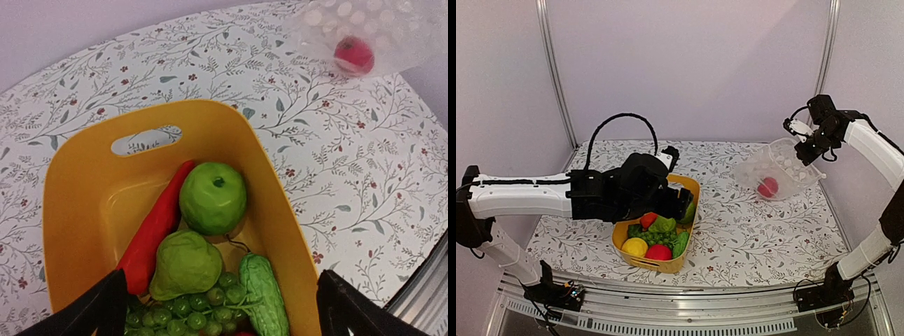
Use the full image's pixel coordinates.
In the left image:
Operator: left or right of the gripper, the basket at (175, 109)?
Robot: left
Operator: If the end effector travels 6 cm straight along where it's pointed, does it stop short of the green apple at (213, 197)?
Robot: yes
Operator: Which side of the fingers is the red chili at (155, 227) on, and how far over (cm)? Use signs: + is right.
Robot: -7.3
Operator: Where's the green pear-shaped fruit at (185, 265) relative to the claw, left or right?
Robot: left
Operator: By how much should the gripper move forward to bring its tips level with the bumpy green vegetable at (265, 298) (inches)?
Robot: 2.9
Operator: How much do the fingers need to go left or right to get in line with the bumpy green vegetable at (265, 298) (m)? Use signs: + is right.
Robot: 0.043
